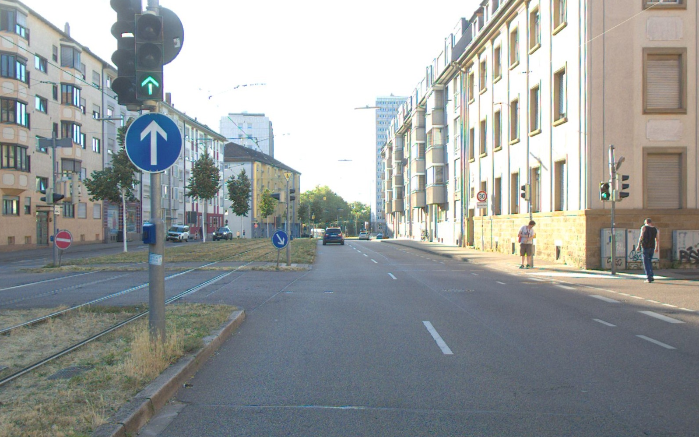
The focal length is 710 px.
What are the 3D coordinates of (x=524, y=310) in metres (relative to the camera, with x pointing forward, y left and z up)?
(13.16, -3.25, -1.63)

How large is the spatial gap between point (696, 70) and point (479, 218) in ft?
58.0

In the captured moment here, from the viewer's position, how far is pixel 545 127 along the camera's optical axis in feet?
98.1

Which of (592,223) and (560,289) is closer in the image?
(560,289)

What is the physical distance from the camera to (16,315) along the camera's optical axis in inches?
471

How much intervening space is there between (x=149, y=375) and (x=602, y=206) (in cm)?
2180

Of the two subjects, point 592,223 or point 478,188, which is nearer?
point 592,223

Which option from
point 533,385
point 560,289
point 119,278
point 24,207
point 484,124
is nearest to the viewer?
point 533,385

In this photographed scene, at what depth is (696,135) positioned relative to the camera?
83.2ft

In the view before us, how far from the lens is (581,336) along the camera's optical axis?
1004 cm

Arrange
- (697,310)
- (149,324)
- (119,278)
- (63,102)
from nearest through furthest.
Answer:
(149,324) → (697,310) → (119,278) → (63,102)

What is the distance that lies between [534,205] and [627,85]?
786 centimetres

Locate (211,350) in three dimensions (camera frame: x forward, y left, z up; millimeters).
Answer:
(7957, 1558, -1418)

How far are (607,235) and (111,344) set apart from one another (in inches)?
797

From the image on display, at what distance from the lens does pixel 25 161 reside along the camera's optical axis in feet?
152

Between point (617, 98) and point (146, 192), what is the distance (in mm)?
62287

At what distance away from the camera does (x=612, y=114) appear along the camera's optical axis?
82.9 feet

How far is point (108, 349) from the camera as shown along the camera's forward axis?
805 cm

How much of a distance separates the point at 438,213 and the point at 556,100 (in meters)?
28.7

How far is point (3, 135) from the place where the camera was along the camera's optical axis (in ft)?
146

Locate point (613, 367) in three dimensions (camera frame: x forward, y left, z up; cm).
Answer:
(794, -297, -159)

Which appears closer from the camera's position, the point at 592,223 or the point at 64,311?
the point at 64,311

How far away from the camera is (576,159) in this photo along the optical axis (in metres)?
26.2
